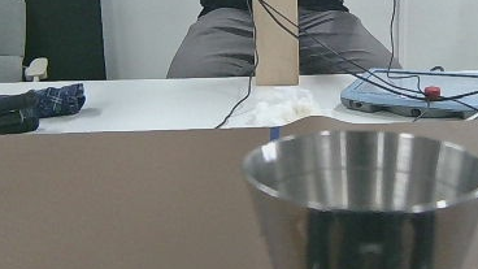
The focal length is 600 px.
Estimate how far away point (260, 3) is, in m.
1.267
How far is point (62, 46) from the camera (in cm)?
240.4
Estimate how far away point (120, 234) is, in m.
0.456
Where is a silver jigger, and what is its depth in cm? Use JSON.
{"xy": [369, 215], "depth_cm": 14.0}
